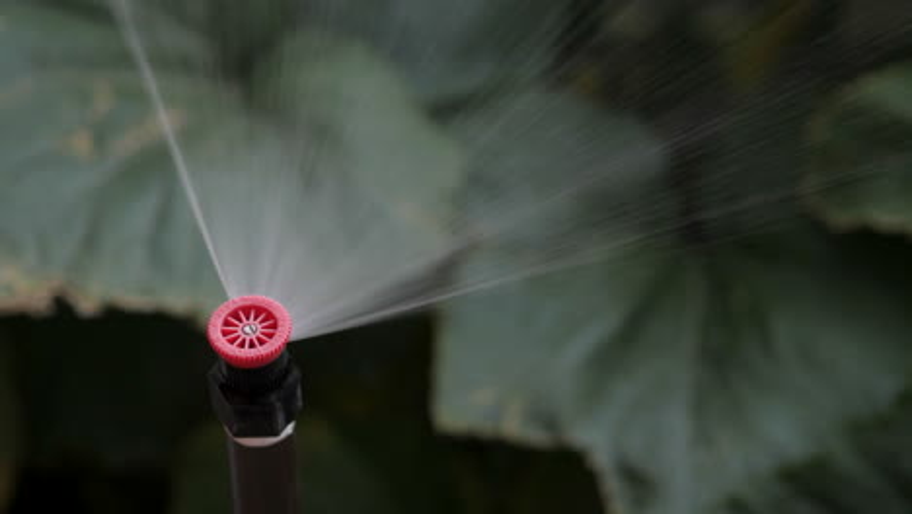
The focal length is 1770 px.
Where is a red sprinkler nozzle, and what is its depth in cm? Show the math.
Pixel: (250, 331)
Opposite edges: (209, 339), (291, 324)
Span in pixels = sqrt((291 - 209)^2 + (339 - 324)^2) = 83 px
Real span ≈ 2.3 cm
Depth = focal length * real span / span in pixels = 1770 * 2.3 / 83 = 49.0 cm
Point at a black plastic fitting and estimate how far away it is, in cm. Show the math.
Pixel: (256, 398)
Opposite edges: (211, 400), (301, 394)
Span in pixels = sqrt((301 - 211)^2 + (400 - 394)^2) = 90 px
Real span ≈ 2.5 cm
Depth = focal length * real span / span in pixels = 1770 * 2.5 / 90 = 49.2 cm
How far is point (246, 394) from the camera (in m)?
0.490
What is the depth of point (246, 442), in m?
0.501
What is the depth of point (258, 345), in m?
0.482
